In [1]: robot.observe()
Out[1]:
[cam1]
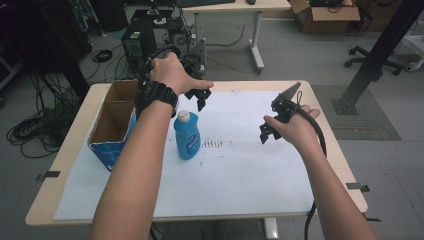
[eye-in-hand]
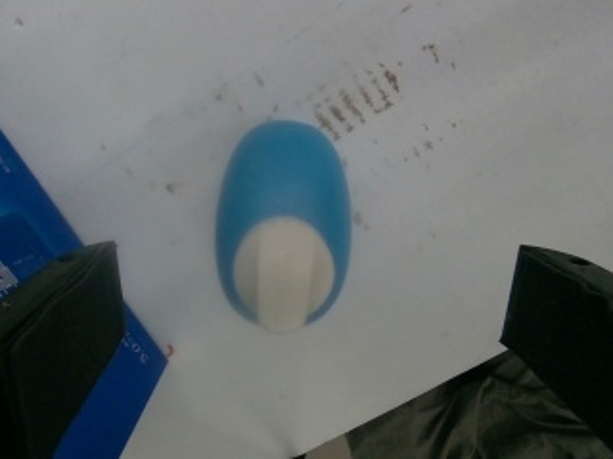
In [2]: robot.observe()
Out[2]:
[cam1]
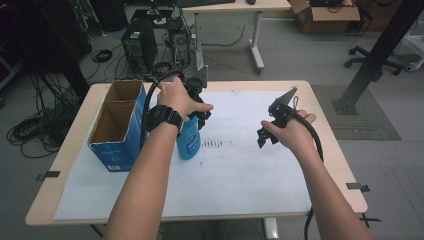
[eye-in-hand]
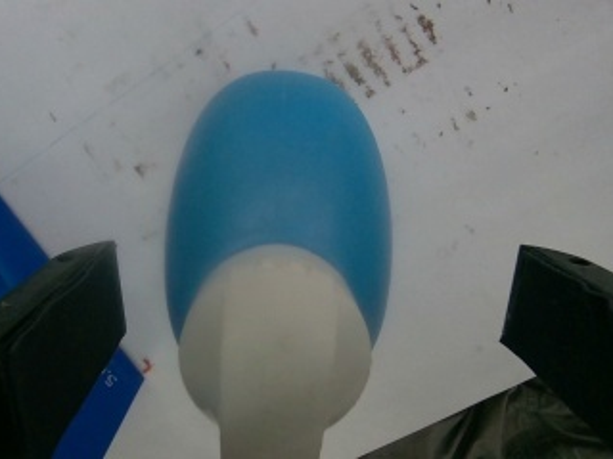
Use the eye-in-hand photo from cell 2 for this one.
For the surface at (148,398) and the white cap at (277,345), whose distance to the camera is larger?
the surface at (148,398)
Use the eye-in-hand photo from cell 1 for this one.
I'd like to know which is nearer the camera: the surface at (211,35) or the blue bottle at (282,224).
the blue bottle at (282,224)
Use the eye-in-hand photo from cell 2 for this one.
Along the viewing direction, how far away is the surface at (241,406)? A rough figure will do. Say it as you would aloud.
six centimetres
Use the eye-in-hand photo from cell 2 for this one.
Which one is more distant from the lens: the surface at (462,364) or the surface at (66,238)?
the surface at (462,364)
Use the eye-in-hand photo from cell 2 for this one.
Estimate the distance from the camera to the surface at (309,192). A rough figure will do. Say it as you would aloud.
eight centimetres
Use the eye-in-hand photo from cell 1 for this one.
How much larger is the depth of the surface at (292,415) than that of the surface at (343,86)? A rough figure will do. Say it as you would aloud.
six centimetres
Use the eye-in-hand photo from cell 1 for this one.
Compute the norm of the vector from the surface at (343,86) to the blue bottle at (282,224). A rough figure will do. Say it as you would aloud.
twenty centimetres
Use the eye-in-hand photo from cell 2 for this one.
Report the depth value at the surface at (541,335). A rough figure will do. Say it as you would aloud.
nine centimetres
